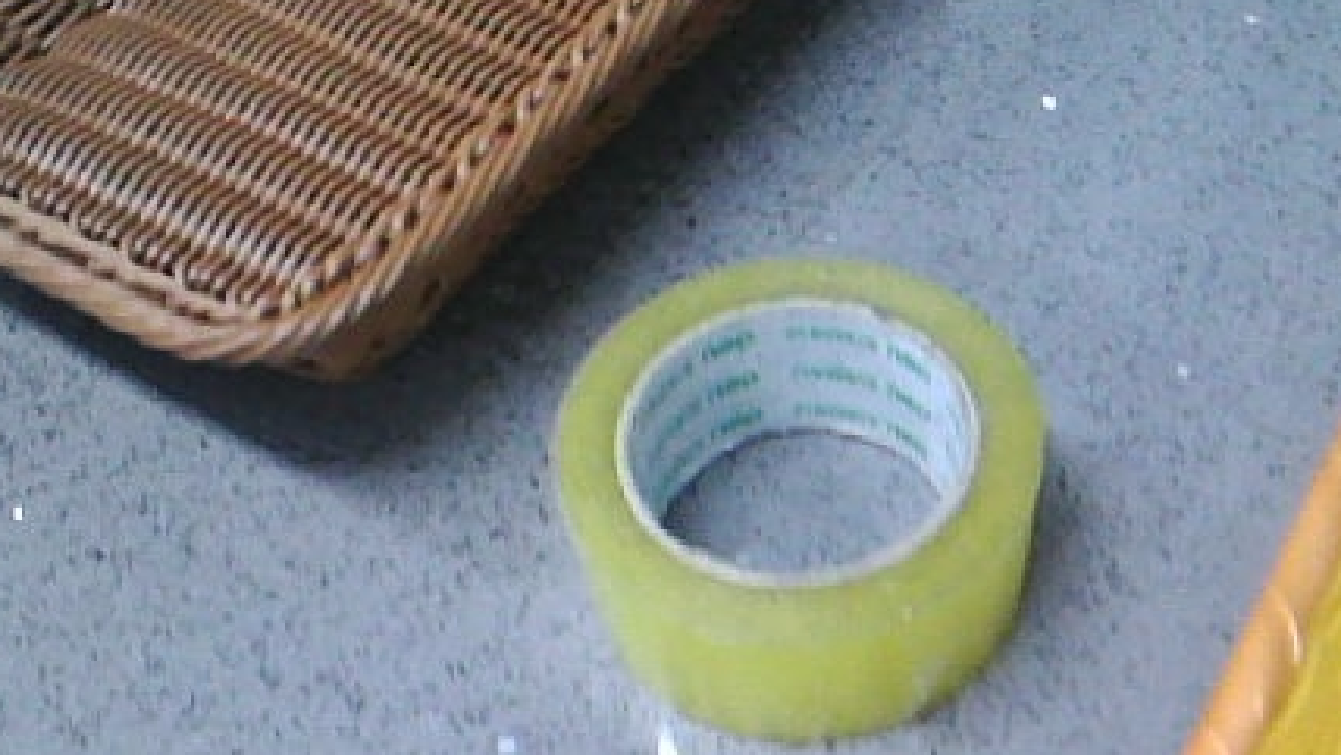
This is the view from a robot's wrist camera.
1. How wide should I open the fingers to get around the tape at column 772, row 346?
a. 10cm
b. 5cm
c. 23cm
a.
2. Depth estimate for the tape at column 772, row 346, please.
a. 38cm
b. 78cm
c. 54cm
a.
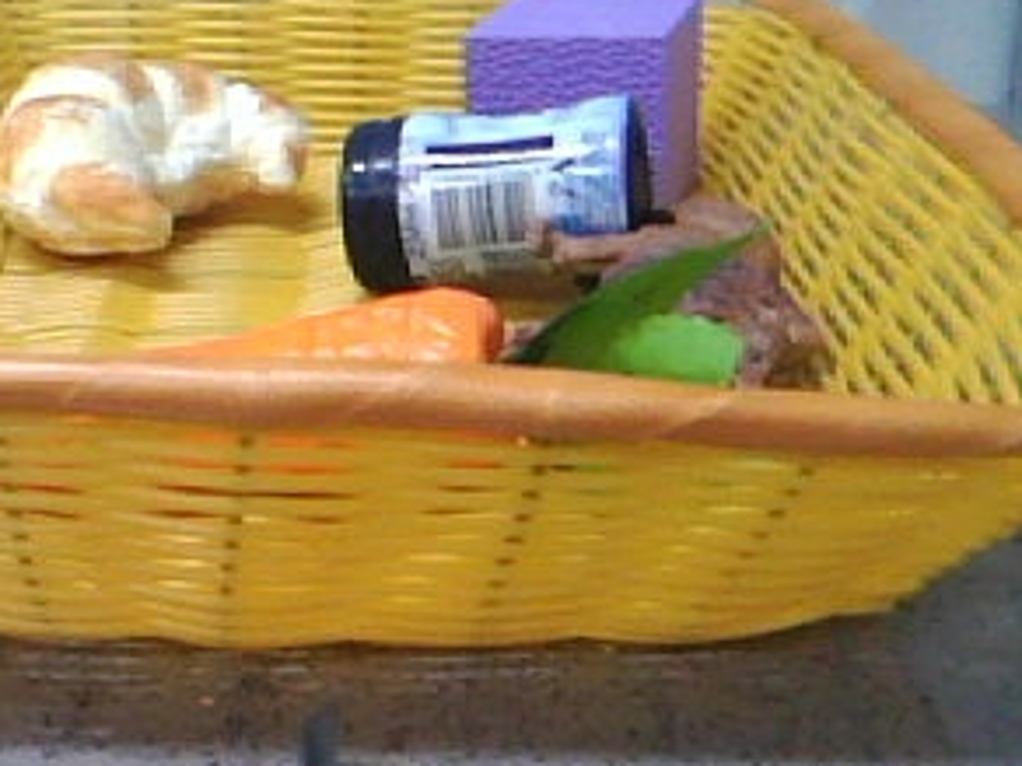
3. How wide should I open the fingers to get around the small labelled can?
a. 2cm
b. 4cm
b.
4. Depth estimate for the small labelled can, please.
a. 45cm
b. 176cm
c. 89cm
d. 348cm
a.
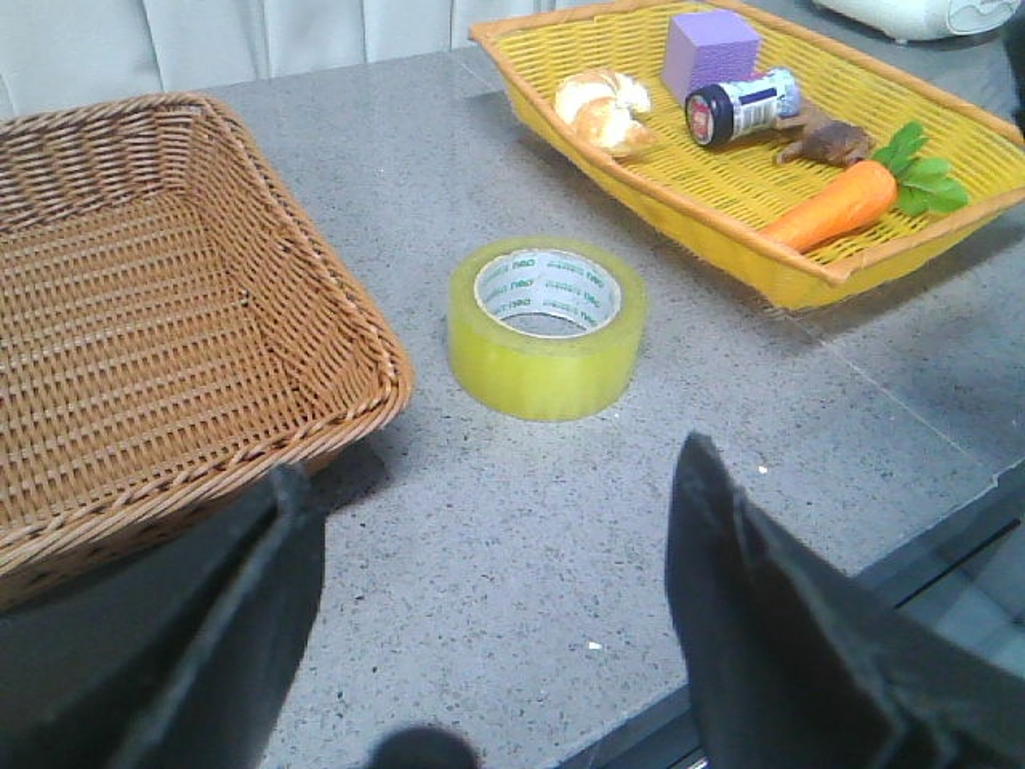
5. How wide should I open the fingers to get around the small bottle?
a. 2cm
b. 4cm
b.
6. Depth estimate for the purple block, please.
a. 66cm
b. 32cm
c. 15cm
a.
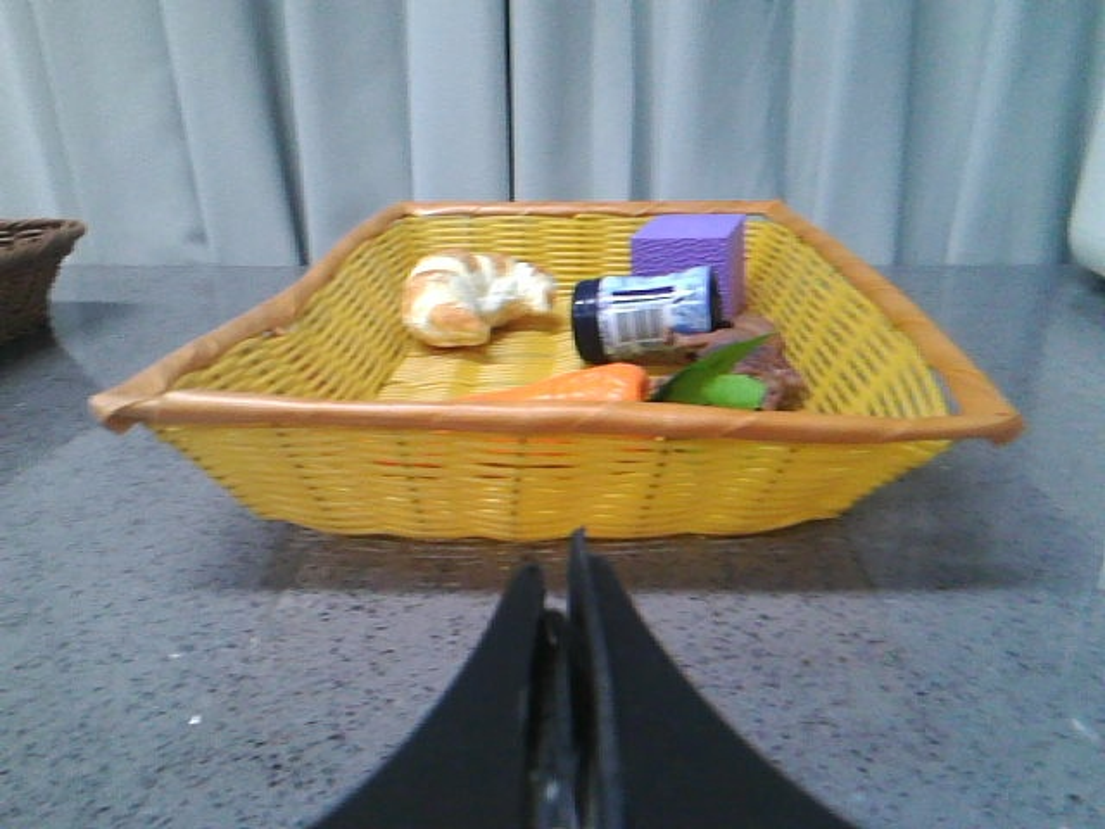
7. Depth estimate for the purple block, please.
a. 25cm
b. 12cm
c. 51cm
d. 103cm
c.
